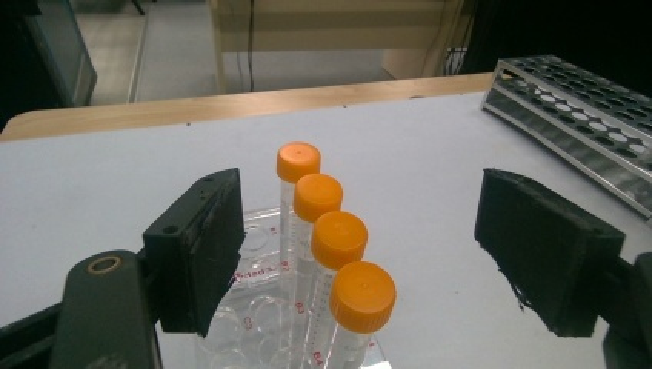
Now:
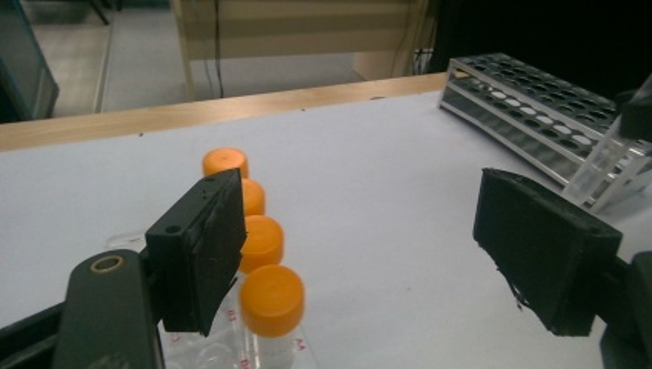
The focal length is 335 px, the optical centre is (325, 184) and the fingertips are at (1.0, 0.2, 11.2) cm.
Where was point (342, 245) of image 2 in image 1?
[388, 243]
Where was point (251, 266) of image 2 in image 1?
[336, 262]
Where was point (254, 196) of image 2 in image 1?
[330, 190]
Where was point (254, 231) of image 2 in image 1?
[338, 227]
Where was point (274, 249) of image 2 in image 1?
[360, 245]
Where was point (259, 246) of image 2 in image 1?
[345, 242]
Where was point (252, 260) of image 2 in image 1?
[338, 256]
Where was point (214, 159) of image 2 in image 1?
[288, 152]
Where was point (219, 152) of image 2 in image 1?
[293, 146]
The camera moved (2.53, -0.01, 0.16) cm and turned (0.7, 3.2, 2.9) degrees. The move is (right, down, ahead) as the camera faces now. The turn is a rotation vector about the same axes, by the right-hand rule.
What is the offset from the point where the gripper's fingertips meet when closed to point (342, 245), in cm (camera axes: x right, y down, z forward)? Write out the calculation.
In image 1: (388, 243)
Lens distortion: small
Without the rotation = (388, 243) rotated by (-0.7, -3.2, -2.9) degrees = (372, 244)
Shift in x = 372 − 342 = 30 px
Pixels from centre = 372 − 325 = 47 px
Depth = (focal length × move right − pixels from centre × move ahead) / shift = (335 × 2.53 − 47 × 0.16) / 30 = (847.55 − 7.52) / 30 = 840.03 / 30 = 28.0 cm
Right of the camera = (x − centre x) × depth / focal length = (342 − 325) × 28.0 / 335 = 1.4 cm
Down from the camera = (y − centre y) × depth / focal length = (245 − 184) × 28.0 / 335 = 5.1 cm
From the fingertips = (right, down, depth) − fingertips = (1.4, 5.1, 28.0) − (1.0, 0.2, 11.2) = (0.4, 4.9, 16.8) cm
Between the fingers? no
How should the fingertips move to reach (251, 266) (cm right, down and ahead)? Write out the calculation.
In image 1: (336, 262)
Lens distortion: small
Without the rotation = (336, 262) rotated by (-0.7, -3.2, -2.9) degrees = (321, 266)
Shift in x = 321 − 251 = 70 px
Pixels from centre = 321 − 325 = -4 px
Depth = (focal length × move right − pixels from centre × move ahead) / shift = (335 × 2.53 − (-4) × 0.16) / 70 = (847.55 − (-0.64)) / 70 = 848.19 / 70 = 12.1 cm
Right of the camera = (x − centre x) × depth / focal length = (251 − 325) × 12.1 / 335 = -2.7 cm
Down from the camera = (y − centre y) × depth / focal length = (266 − 184) × 12.1 / 335 = 3.0 cm
From the fingertips = (right, down, depth) − fingertips = (-2.7, 3.0, 12.1) − (1.0, 0.2, 11.2) = (-3.7, 2.8, 0.9) cm
Between the fingers? no
